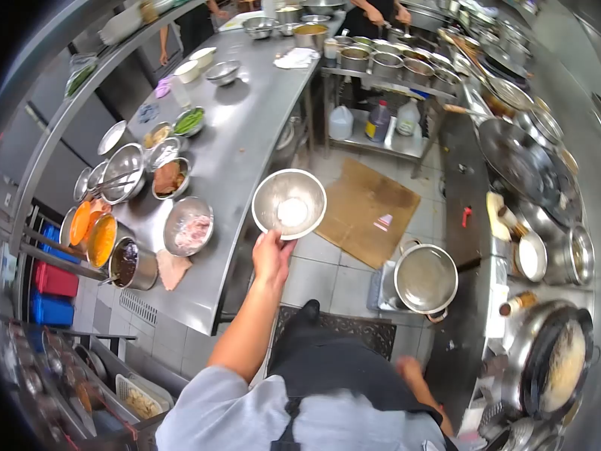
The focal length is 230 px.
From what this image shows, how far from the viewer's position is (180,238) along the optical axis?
608 millimetres

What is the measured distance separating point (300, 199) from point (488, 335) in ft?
2.362

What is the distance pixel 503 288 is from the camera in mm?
514

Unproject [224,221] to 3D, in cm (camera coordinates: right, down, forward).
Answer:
(-22.4, -1.2, 65.2)

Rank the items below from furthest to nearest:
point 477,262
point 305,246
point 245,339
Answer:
point 305,246, point 477,262, point 245,339

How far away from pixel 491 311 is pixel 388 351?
829 mm

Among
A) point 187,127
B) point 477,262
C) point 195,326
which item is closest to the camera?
point 195,326

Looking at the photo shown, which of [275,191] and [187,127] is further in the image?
[187,127]

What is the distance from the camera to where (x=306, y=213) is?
595 millimetres

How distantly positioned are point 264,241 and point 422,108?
4.862 ft

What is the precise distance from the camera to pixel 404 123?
4.451ft

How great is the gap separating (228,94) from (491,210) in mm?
1170

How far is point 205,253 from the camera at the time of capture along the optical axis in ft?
2.051

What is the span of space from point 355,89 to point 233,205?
1.670 metres

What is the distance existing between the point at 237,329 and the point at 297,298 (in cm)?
97.5

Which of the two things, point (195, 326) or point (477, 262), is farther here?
point (477, 262)

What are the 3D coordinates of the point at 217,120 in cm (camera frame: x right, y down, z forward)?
(-34.2, -41.7, 82.0)

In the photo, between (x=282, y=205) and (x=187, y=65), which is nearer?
(x=282, y=205)

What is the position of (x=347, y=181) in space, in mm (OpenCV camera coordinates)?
(332, -317, 1614)

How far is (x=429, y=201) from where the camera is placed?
1.472 meters

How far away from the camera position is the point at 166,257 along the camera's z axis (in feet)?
1.979

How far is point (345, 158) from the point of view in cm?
167.8

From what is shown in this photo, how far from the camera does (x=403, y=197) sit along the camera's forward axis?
4.997ft
